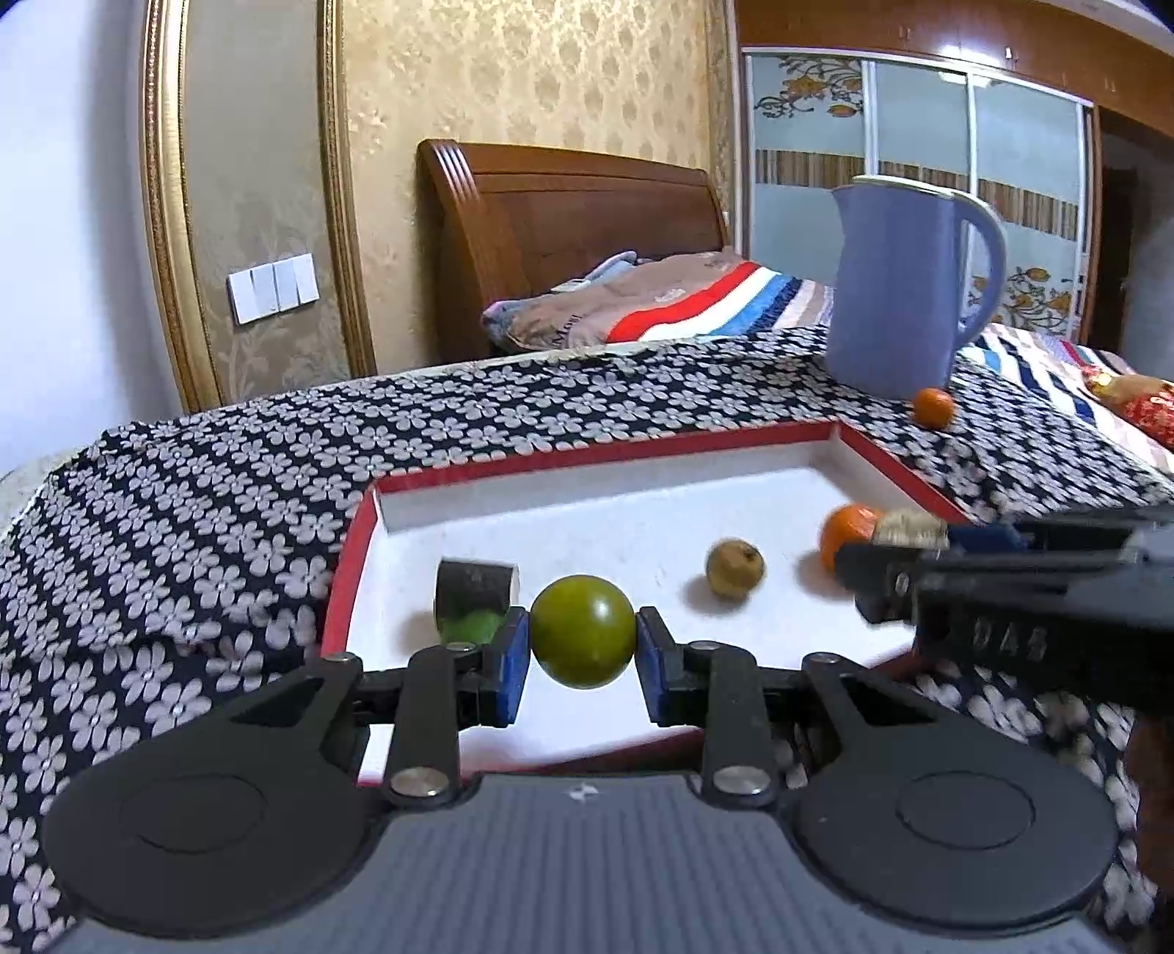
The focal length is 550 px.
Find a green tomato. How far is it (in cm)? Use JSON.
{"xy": [580, 621], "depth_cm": 14.3}
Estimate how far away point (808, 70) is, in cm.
252.8
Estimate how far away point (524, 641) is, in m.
0.138
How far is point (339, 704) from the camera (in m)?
0.077
